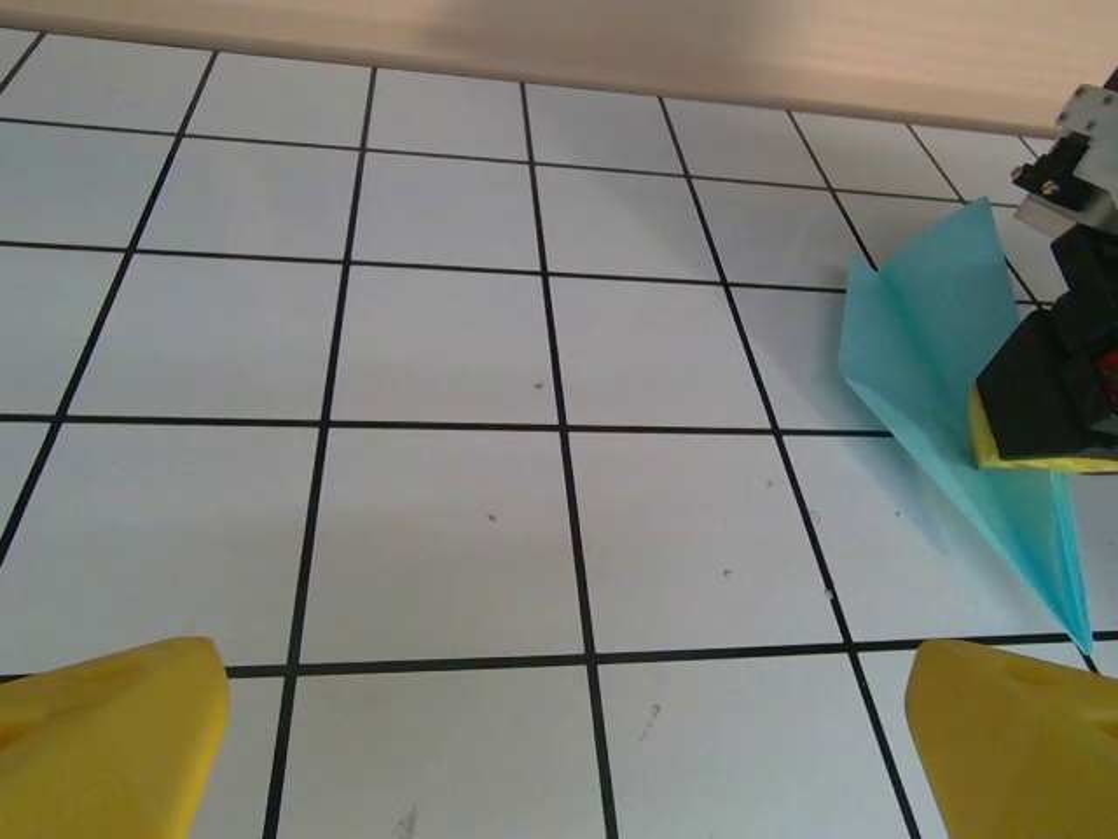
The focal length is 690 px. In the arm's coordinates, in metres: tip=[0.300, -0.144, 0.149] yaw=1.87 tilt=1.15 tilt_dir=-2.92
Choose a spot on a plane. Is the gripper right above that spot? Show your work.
Plane: at (926, 350)
Going straight down, the gripper lands: below the picture
Offset right in the picture: about 0.204 m
Offset up in the picture: about 0.213 m
Picture right, in the arm's axes = (cos(yaw), sin(yaw)) = (cos(1.87), sin(1.87)) = (-0.295, 0.956)
Picture up, in the arm's axes = (-sin(yaw), cos(yaw)) = (-0.956, -0.295)
Move = offset right * picture right + offset up * picture up = 0.204 * (-0.295, 0.956) + 0.213 * (-0.956, -0.295) = (-0.264, 0.132) m
New position = tip + move = (0.300, -0.144) + (-0.264, 0.132) = (0.036, -0.012) m
Length of the move = sqrt((-0.264)^2 + 0.132^2) = 0.295 m
Lined up (within 0.02 m)? 0.295 >= 0.02, so no
